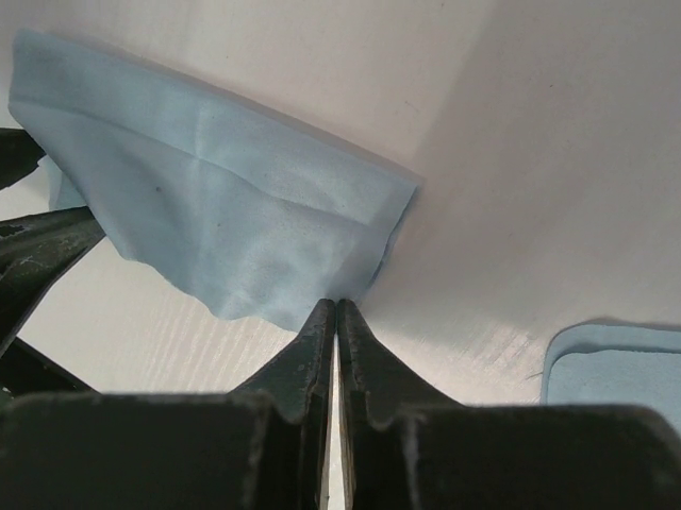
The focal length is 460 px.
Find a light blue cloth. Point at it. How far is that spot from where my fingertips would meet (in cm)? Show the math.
Where the fingertips would meet: pixel (335, 308), depth: about 14.9 cm
Light blue cloth: pixel (256, 213), depth: about 14.2 cm
Forward = object depth - fingertip depth = 14.2 - 14.9 = -0.7 cm
Right of the fingertips: about -2.4 cm
Down from the fingertips: about -3.0 cm
Straight-line distance = sqrt(forward^2 + right^2 + down^2) = sqrt((-0.7)^2 + (-2.4)^2 + (-3.0)^2) = 3.9 cm
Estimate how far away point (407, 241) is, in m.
0.14
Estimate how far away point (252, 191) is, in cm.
14.0
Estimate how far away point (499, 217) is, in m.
0.12
